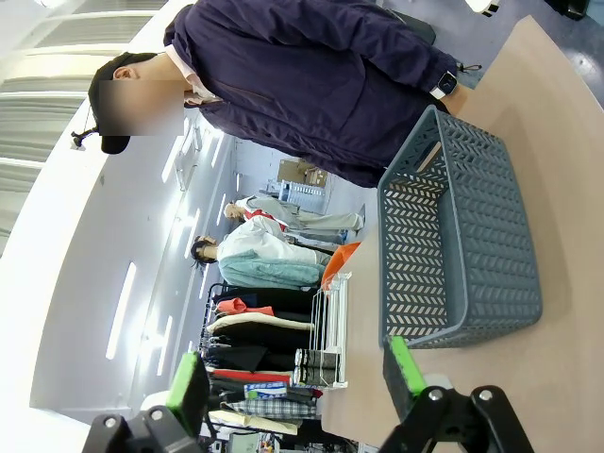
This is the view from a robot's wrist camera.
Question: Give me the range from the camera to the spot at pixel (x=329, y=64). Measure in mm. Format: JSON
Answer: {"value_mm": 666}

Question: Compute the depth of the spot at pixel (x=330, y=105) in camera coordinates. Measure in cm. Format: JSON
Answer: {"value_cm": 70.5}

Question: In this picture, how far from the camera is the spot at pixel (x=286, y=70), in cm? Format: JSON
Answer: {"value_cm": 67.2}

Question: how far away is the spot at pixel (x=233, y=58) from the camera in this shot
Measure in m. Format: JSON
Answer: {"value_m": 0.666}

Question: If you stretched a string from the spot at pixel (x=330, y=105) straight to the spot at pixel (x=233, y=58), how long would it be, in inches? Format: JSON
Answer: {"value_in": 9.3}

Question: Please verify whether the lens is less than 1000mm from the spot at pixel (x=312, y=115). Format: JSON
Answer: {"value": true}

